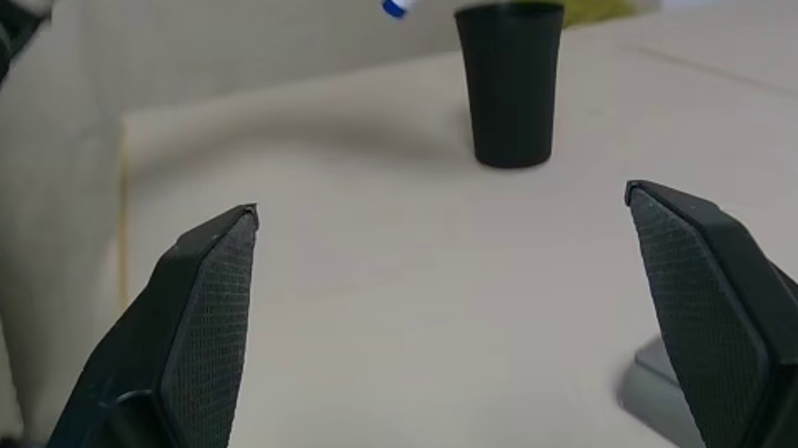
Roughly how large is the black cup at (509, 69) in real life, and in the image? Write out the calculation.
Real size ≈ 13.2 cm
Endpoints: (509, 2), (509, 167)
Size in pixels = 167 - 2 = 165 px
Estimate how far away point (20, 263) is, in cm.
107.4
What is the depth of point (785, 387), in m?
0.079
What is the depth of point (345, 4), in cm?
113.3
